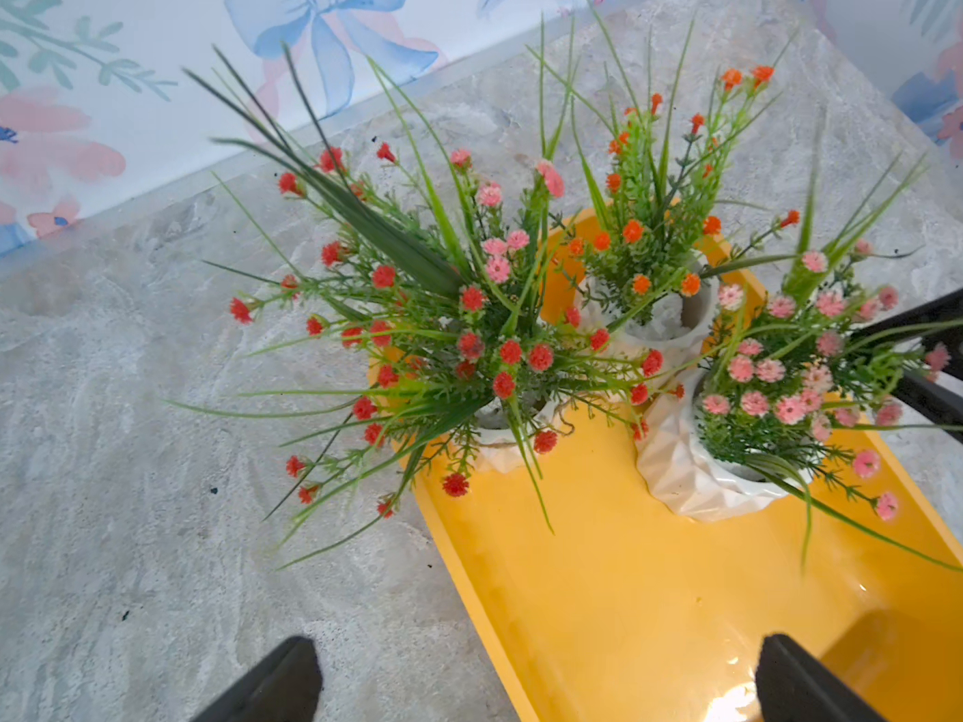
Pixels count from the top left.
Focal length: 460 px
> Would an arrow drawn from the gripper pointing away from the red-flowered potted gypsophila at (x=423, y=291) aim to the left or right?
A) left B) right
B
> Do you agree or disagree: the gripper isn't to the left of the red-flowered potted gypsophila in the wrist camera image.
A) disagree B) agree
B
